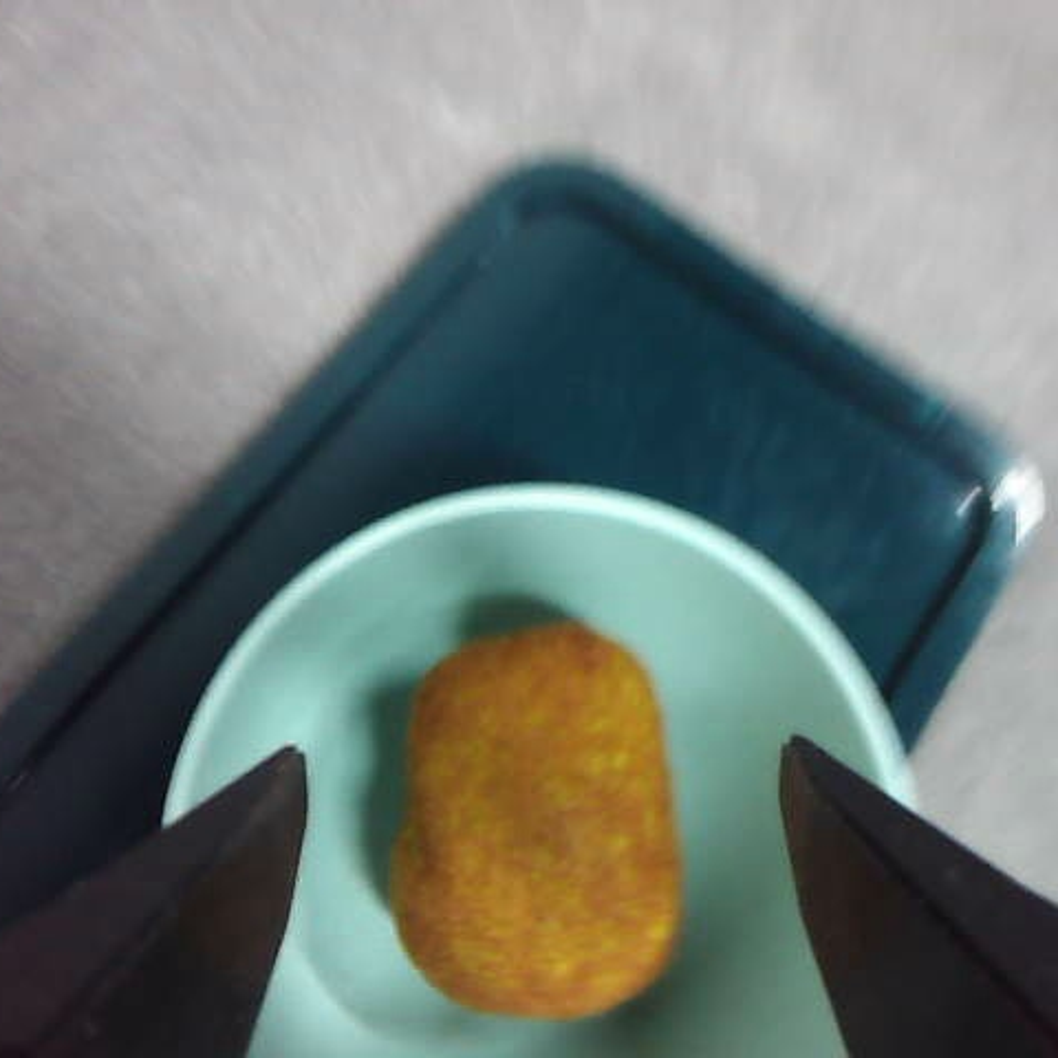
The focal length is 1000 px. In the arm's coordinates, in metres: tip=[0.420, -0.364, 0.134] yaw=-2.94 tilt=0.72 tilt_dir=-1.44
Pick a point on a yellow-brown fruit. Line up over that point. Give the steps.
Yellow-brown fruit: pixel (536, 821)
Going straight down, the gripper lands at: (534, 812)
Gap right in the picture ≈ 0.001 m
Gap up in the picture ≈ -0.002 m
Picture right, in the arm's axes = (cos(yaw), sin(yaw)) = (cos(-2.94), sin(-2.94)) = (-0.980, -0.200)
Picture up, in the arm's axes = (-sin(yaw), cos(yaw)) = (0.200, -0.980)
Move = gap right · picture right + gap up · picture up = 0.001 · (-0.980, -0.200) + (-0.002) · (0.200, -0.980) = (-0.001, 0.002) m
New position = tip + move = (0.420, -0.364) + (-0.001, 0.002) = (0.419, -0.362) m
Distance to move = √((-0.001)² + 0.002²) = 0.002 m
Lined up to begin with (within 0.02 m)? 0.002 < 0.02, so yes
